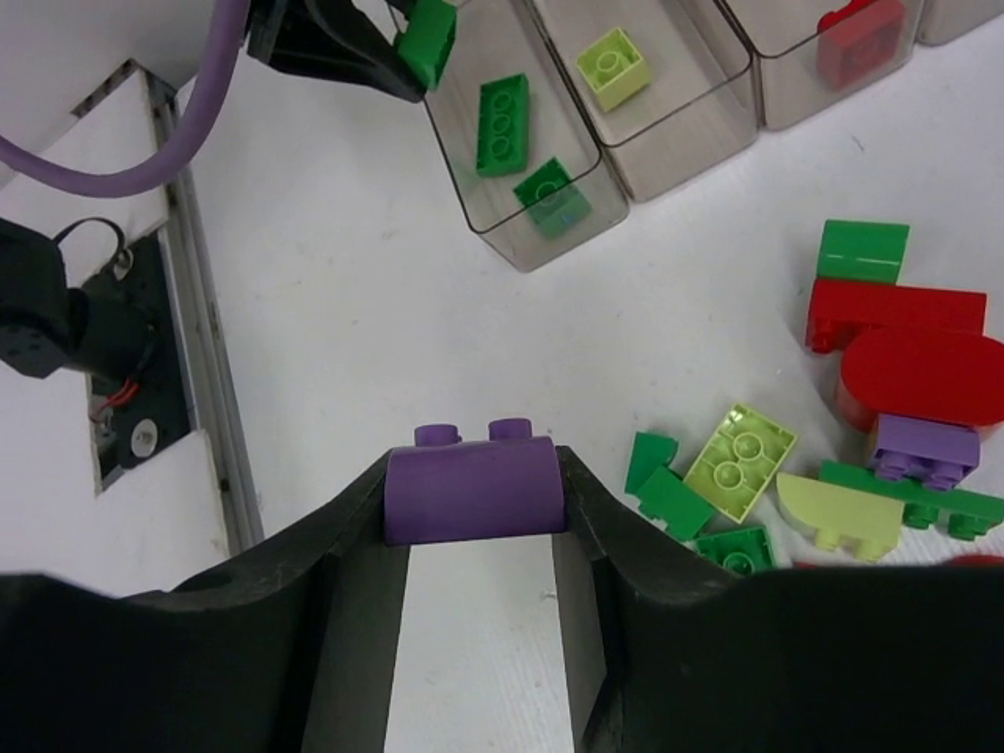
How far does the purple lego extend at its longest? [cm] 3.3
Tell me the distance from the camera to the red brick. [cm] 27.6
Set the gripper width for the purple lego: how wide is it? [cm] 1.9
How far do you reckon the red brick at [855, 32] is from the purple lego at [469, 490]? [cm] 29.1
